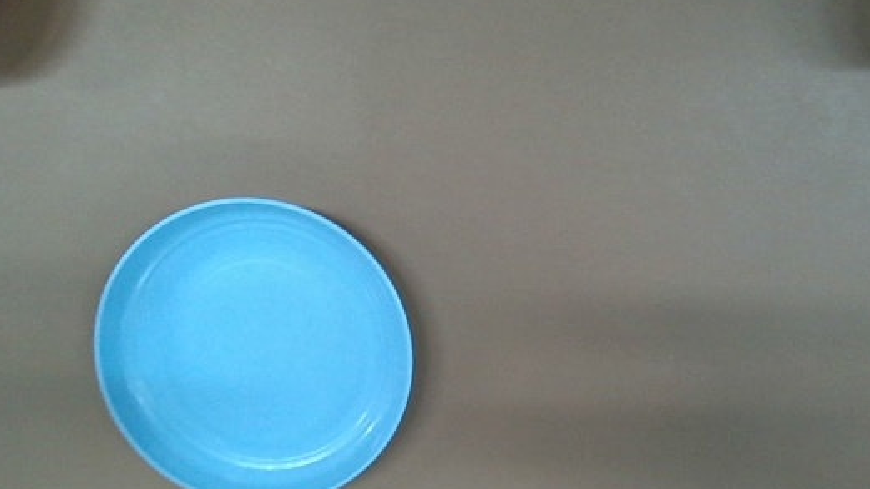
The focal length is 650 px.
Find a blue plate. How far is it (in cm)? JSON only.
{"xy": [254, 342], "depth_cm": 41.9}
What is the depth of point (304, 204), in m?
0.407
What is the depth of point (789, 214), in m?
0.403
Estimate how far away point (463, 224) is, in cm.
40.8
